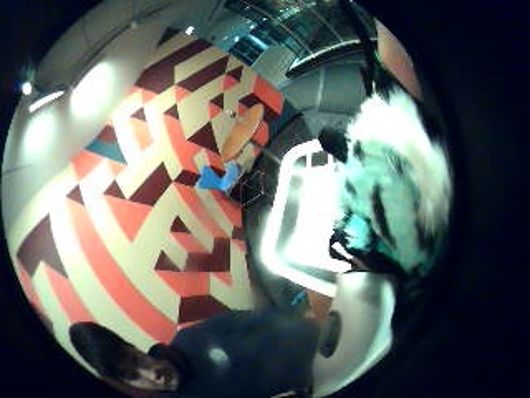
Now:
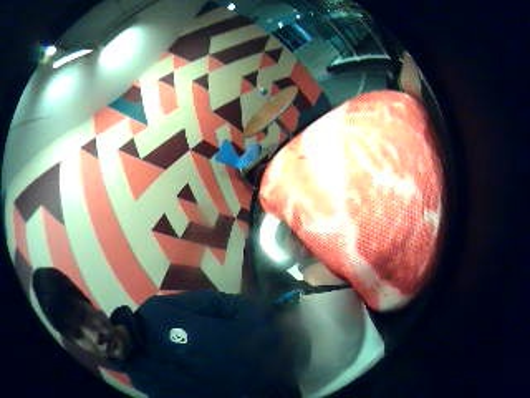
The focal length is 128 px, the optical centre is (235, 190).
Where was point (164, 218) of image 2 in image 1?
[163, 254]
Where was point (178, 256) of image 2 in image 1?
[185, 288]
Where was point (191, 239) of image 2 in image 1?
[194, 269]
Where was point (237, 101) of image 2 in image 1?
[209, 126]
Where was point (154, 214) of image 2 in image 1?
[153, 252]
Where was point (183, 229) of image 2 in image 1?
[183, 261]
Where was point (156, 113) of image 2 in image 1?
[133, 150]
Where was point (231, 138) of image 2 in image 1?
[209, 162]
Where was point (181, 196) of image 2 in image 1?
[174, 229]
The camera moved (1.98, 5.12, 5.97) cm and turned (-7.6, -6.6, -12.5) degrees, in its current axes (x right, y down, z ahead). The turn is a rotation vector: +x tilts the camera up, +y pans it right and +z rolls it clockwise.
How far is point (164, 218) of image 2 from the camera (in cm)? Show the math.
In image 1: (163, 254)
Lens distortion: too large to triangulate
Estimated depth ≈ 119.6 cm
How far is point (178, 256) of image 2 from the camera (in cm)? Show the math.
In image 1: (185, 288)
Lens distortion: too large to triangulate
Estimated depth ≈ 104.3 cm
